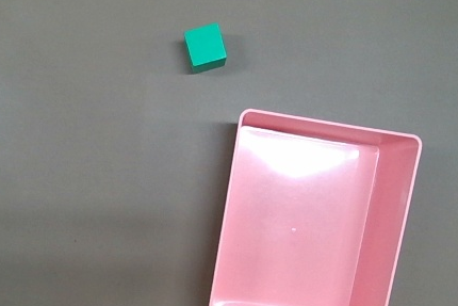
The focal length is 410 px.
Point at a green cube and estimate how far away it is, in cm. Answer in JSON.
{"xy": [206, 47], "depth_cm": 56.4}
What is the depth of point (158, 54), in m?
0.611
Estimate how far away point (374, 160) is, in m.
0.628
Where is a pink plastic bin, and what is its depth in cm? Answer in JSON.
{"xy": [319, 196], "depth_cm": 63.5}
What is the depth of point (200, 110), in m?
0.622
